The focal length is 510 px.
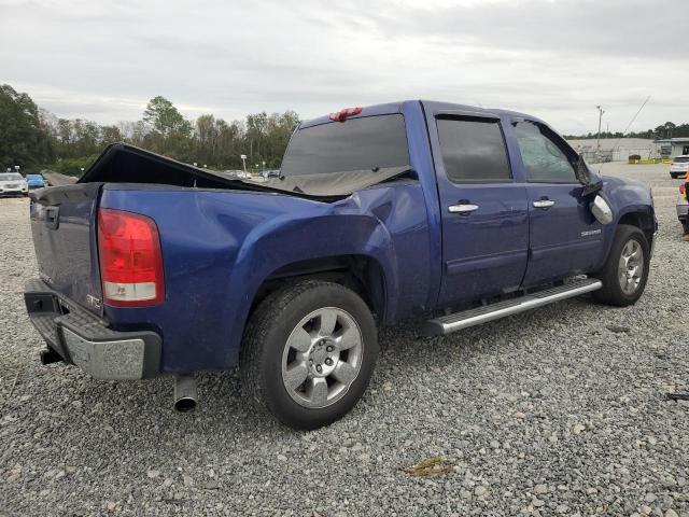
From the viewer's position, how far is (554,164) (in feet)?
14.4

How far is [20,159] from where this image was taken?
71.9m

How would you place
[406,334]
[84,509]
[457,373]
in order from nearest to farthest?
[84,509]
[457,373]
[406,334]

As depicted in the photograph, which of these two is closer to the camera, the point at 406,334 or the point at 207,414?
the point at 207,414

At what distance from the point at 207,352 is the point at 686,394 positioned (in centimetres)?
291

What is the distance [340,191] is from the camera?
3.16 m

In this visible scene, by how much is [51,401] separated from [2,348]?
1327 millimetres

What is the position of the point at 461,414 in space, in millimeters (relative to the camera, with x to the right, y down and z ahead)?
(693, 922, 3053)

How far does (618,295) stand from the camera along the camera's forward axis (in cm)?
494

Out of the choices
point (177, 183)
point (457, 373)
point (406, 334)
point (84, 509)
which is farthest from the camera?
point (406, 334)

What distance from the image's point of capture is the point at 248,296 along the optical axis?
2547 millimetres

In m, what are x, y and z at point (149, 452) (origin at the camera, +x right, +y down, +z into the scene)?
(-1.03, 1.02, 2.71)

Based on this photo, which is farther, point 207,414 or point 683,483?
point 207,414

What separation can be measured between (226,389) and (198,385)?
0.71 feet

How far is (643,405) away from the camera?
309cm

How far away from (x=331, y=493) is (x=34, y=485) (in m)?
1.41

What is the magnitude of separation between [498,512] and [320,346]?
119 cm

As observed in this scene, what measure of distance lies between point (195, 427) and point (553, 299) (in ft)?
9.37

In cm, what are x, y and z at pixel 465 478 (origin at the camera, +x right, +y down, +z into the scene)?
(58, 105, 245)

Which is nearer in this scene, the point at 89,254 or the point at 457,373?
the point at 89,254

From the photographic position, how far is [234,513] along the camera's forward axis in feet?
7.41

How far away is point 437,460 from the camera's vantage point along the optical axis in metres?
2.59

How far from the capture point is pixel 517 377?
3539 mm
